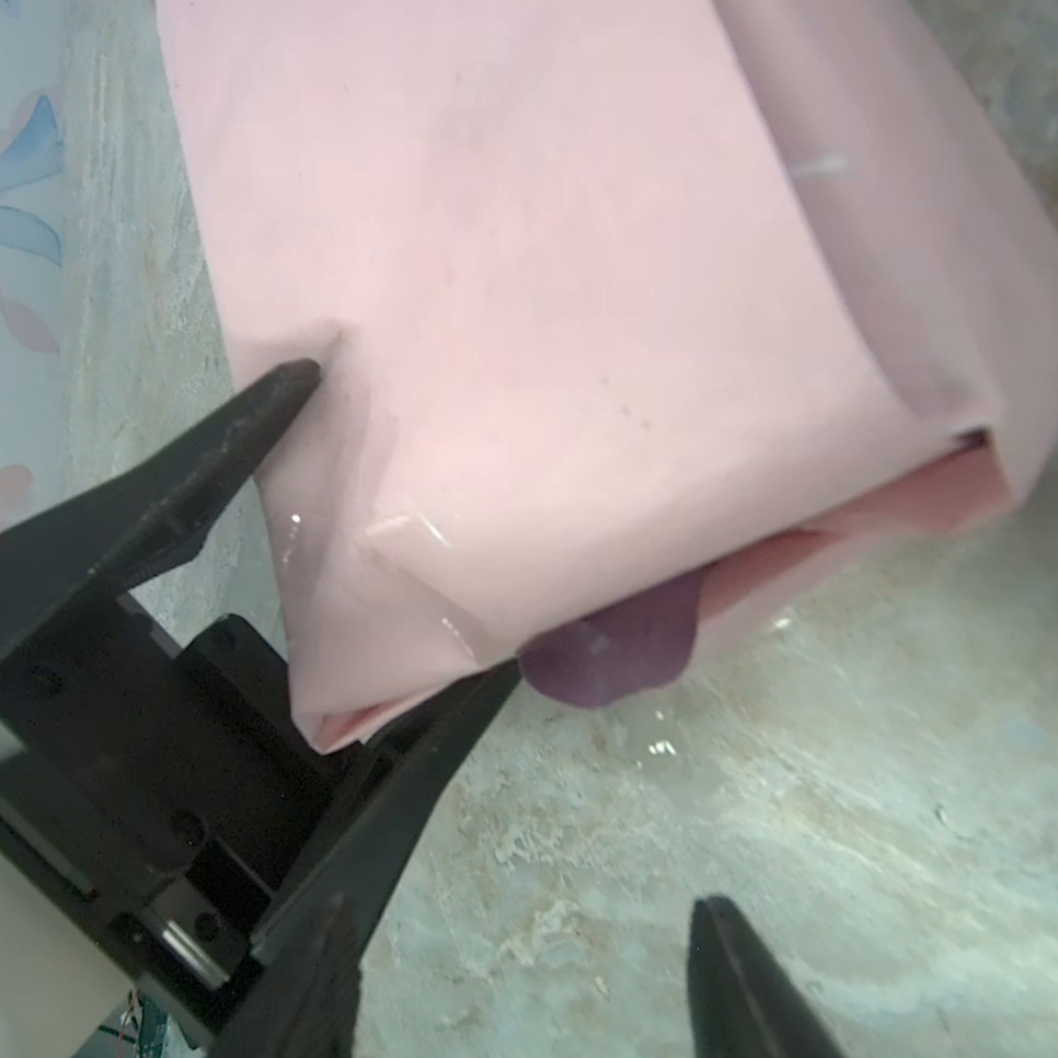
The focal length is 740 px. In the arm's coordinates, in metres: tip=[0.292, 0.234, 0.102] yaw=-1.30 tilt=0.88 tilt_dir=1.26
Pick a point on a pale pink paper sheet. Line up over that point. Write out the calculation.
Pale pink paper sheet: at (663, 356)
Spot straight below the gripper: (815, 759)
Offset right in the image: about 0.020 m (measured parallel to the ground, though from here the point appears left of the landing spot)
Offset up in the image: about 0.068 m
Image right, in the arm's axes = (cos(yaw), sin(yaw)) = (cos(-1.30), sin(-1.30)) = (0.267, -0.964)
Image up, in the arm's axes = (-sin(yaw), cos(yaw)) = (0.964, 0.267)
Move = offset right * image right + offset up * image up = 0.020 * (0.267, -0.964) + 0.068 * (0.964, 0.267) = (0.071, -0.001) m
New position = tip + move = (0.292, 0.234) + (0.071, -0.001) = (0.363, 0.233) m
Length of the move = sqrt(0.071^2 + (-0.001)^2) = 0.071 m
Lined up before the move (within 0.02 m)? 0.071 >= 0.02, so no
